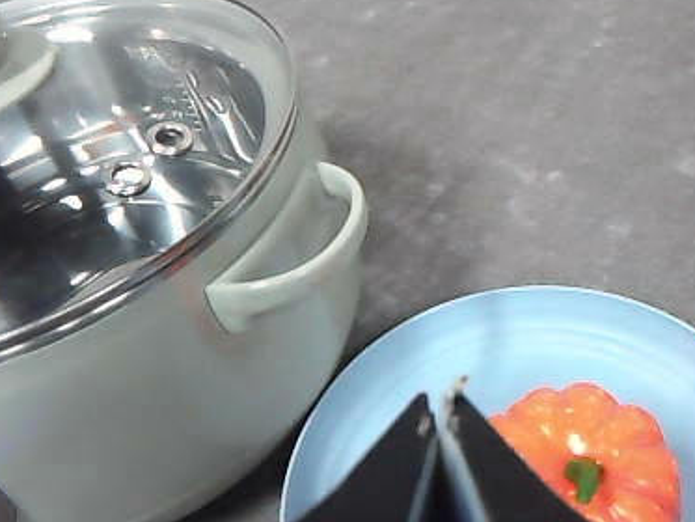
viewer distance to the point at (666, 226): 43 cm
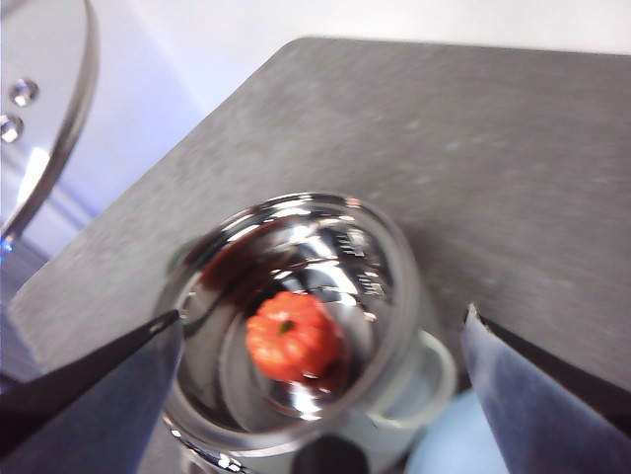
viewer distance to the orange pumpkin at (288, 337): 37 cm
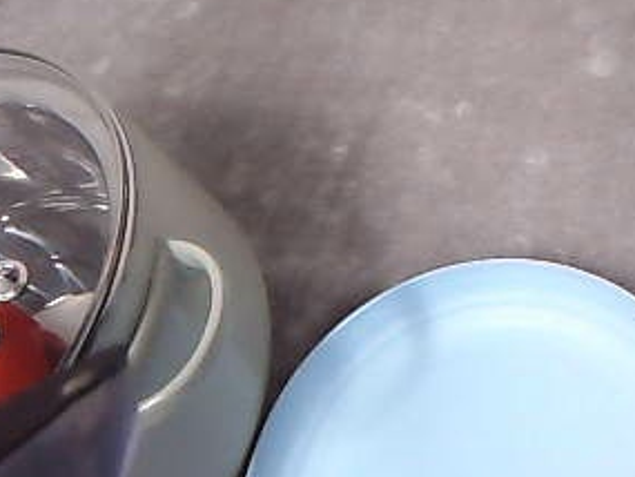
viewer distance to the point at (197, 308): 38 cm
